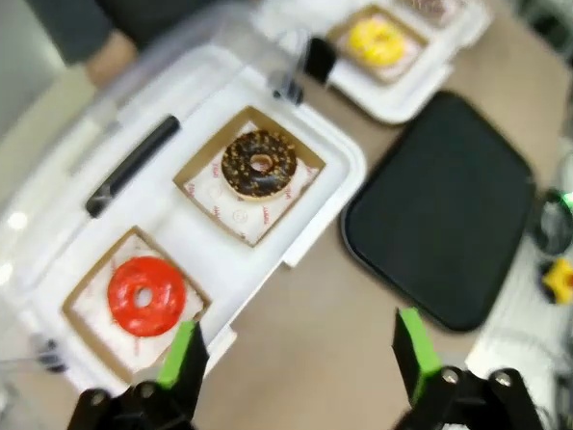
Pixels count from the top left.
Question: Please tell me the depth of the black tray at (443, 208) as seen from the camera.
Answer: about 18.6in

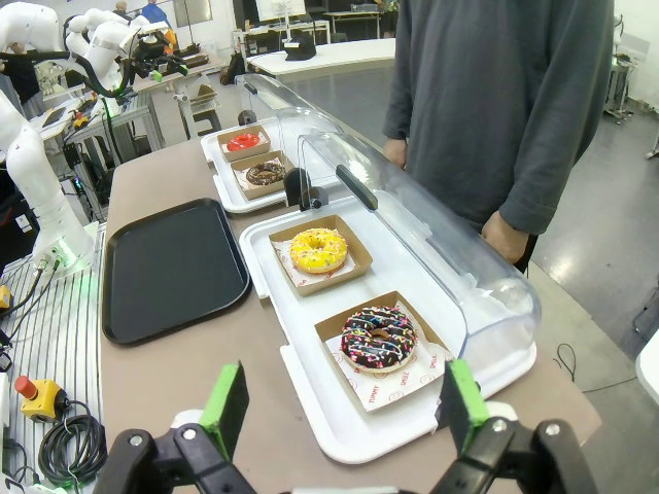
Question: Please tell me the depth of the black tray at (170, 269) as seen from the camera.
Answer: about 24.9in

